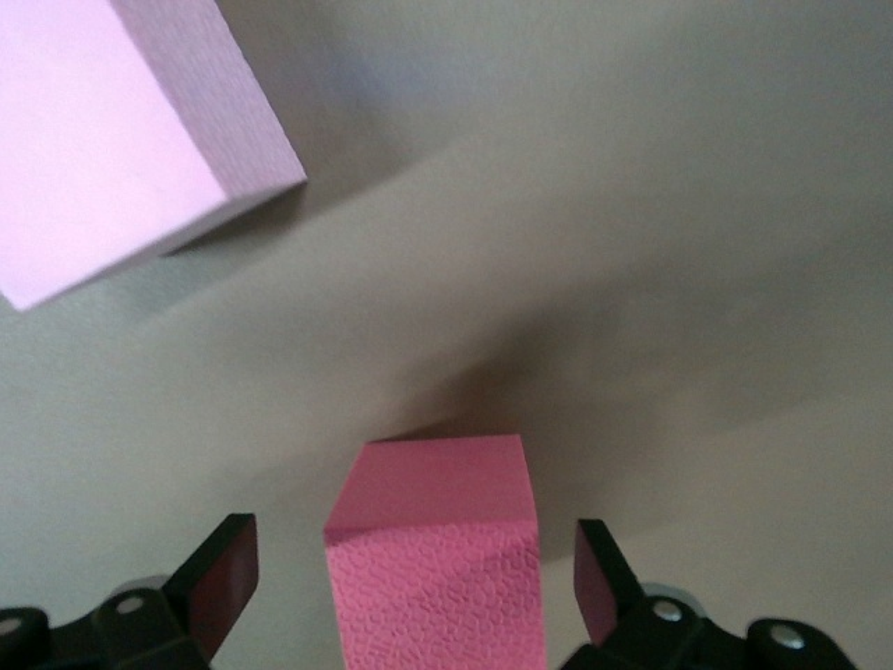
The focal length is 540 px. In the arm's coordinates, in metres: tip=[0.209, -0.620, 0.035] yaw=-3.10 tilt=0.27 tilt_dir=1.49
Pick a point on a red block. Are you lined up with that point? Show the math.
Red block: pixel (434, 550)
Spot straight below the gripper: (416, 545)
Error right in the picture ≈ 0.007 m
Error up in the picture ≈ 0.018 m
Picture right, in the arm's axes = (cos(yaw), sin(yaw)) = (cos(-3.10), sin(-3.10)) = (-0.999, -0.042)
Picture up, in the arm's axes = (-sin(yaw), cos(yaw)) = (0.042, -0.999)
Move = error right * picture right + error up * picture up = 0.007 * (-0.999, -0.042) + 0.018 * (0.042, -0.999) = (-0.006, -0.018) m
Goal = tip + move = (0.209, -0.620) + (-0.006, -0.018) = (0.203, -0.638) m
Length of the move = sqrt((-0.006)^2 + (-0.018)^2) = 0.019 m
Lined up (within 0.02 m)? 0.019 < 0.02, so yes
